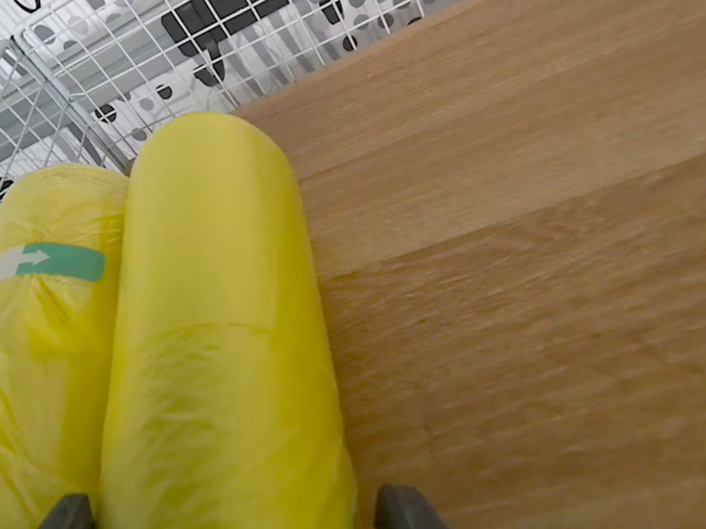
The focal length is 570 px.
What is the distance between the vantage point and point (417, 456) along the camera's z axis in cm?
12.9

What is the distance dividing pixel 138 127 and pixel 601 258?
32.1 cm

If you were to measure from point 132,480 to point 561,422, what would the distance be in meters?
0.080

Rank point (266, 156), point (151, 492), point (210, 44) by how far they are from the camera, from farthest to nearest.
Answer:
point (210, 44), point (266, 156), point (151, 492)

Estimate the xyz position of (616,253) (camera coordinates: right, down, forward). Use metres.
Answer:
(0.053, -0.004, 0.137)

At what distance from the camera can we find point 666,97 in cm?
15.4

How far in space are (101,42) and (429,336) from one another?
271 millimetres

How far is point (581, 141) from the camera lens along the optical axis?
0.156 metres

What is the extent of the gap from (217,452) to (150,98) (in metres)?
0.322

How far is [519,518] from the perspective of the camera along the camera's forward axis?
0.386ft

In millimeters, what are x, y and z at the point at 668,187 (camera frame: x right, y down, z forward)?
(66, -17, 141)

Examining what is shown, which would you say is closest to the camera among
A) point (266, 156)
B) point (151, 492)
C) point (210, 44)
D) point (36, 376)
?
point (151, 492)

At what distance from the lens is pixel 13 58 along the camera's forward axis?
29.0cm

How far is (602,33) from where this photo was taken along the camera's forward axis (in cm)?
17.3

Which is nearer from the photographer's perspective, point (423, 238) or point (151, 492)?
point (151, 492)

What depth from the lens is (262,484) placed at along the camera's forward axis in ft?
0.280

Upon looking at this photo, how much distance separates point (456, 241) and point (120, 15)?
0.846 feet

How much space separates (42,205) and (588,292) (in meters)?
0.127

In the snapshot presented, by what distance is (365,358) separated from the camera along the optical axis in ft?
0.479

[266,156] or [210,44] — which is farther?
[210,44]

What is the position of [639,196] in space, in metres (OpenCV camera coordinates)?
(0.061, -0.015, 0.142)

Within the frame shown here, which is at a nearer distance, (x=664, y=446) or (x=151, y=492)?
(x=151, y=492)

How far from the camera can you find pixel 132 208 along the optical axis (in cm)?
12.7
